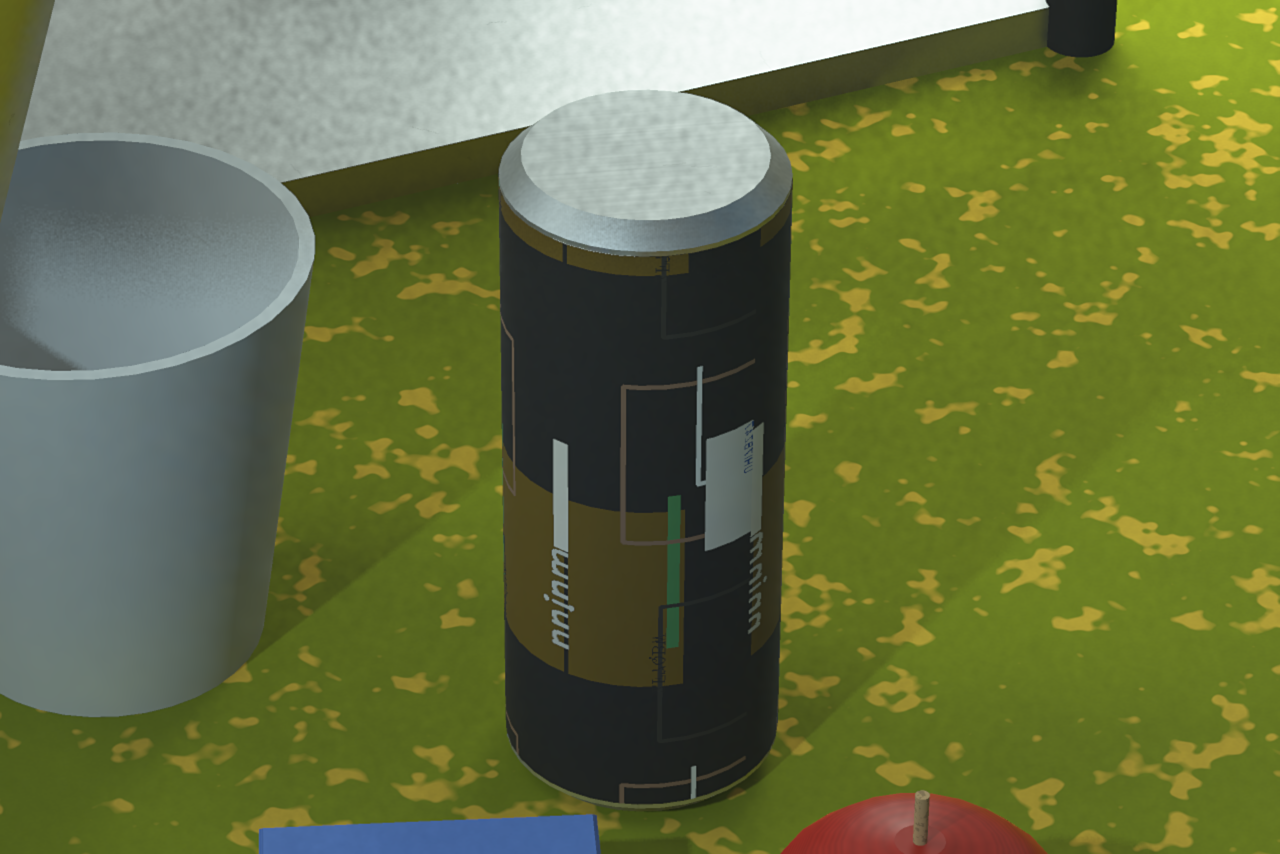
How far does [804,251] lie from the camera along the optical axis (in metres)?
1.09

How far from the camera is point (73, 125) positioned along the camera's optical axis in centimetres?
111.1

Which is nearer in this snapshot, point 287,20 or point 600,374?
point 600,374

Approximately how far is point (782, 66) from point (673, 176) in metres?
0.28

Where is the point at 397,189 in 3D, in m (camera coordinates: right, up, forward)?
(-0.056, 0.055, 1.106)

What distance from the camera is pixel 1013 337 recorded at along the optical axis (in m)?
1.06

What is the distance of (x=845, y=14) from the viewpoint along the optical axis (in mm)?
1156

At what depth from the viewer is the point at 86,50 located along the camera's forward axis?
3.739 feet

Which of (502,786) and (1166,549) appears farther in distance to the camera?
(1166,549)

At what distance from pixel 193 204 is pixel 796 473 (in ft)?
0.48

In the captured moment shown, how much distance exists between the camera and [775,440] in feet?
2.92

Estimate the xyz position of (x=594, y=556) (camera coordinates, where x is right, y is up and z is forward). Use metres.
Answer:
(-0.008, -0.024, 0.887)

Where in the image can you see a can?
(643, 445)

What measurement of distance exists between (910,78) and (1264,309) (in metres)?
0.12

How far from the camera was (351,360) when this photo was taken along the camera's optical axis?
105.2 cm

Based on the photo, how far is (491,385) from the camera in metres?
1.04

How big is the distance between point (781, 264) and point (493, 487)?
161mm

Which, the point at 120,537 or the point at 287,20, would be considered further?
the point at 287,20
